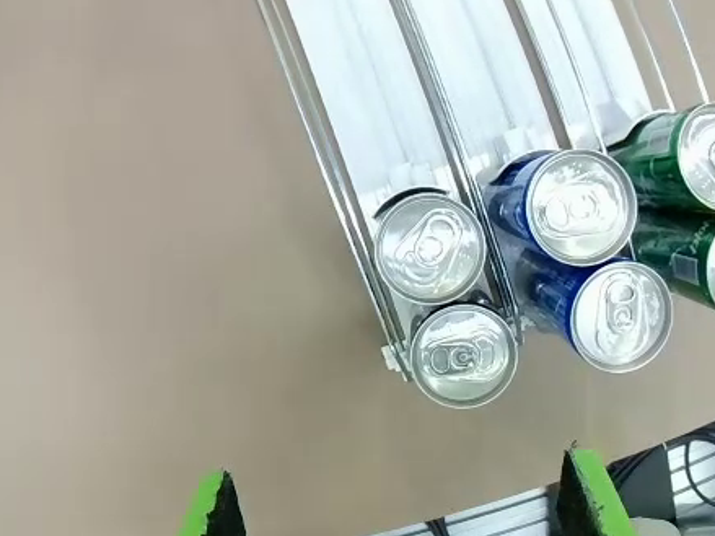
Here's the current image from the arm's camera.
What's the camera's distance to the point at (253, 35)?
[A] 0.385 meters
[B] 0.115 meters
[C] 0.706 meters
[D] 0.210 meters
A

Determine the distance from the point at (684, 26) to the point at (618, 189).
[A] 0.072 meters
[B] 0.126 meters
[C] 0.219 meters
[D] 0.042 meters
C

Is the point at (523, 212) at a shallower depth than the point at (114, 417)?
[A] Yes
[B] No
A

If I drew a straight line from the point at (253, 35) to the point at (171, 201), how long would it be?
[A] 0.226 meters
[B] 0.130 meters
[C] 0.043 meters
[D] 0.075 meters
B

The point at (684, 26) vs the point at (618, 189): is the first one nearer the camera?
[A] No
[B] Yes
A

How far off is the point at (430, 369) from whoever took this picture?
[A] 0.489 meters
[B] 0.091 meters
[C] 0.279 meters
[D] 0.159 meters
C

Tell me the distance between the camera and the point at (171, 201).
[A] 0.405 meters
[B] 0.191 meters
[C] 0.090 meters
A

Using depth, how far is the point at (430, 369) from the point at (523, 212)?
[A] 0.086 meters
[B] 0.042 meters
A

